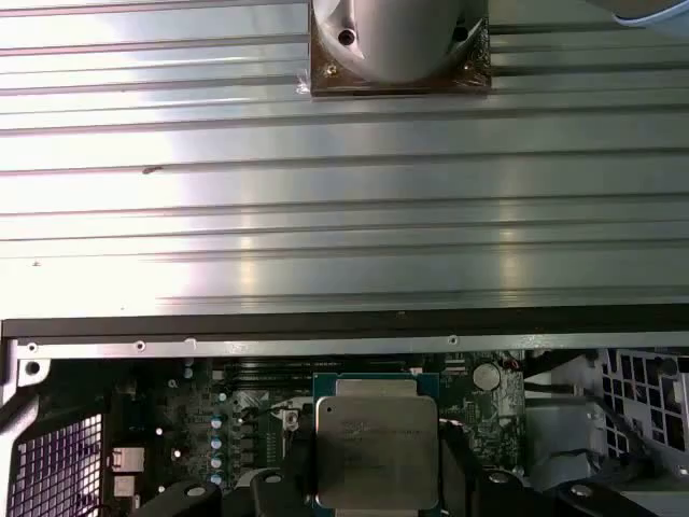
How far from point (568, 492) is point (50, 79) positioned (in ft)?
1.627

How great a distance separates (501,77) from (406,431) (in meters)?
0.344

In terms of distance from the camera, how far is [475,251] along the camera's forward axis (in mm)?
363

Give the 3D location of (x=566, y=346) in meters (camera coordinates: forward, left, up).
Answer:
(0.183, -0.096, -0.035)

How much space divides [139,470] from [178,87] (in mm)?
320

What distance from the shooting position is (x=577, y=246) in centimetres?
36.0

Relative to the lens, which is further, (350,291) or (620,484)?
(350,291)

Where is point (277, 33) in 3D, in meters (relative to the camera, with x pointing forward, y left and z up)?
(0.387, 0.060, 0.211)

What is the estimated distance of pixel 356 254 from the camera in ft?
1.203

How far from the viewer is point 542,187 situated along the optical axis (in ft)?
1.201

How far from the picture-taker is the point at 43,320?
7.42 inches

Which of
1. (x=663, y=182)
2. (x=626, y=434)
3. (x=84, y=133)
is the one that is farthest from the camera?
(x=84, y=133)

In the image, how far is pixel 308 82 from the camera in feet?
1.253

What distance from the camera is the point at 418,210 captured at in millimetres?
368

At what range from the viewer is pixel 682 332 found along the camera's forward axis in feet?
0.594

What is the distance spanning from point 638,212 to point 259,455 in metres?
0.370

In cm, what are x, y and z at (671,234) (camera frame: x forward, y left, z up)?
(35.8, -27.9, 2.6)

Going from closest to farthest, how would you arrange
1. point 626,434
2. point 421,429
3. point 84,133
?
point 421,429 → point 626,434 → point 84,133

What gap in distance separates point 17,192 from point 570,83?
1.664ft

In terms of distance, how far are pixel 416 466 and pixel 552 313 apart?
90 millimetres

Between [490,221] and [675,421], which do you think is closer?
[675,421]

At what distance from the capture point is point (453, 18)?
0.329 m

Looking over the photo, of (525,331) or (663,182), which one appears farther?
(663,182)
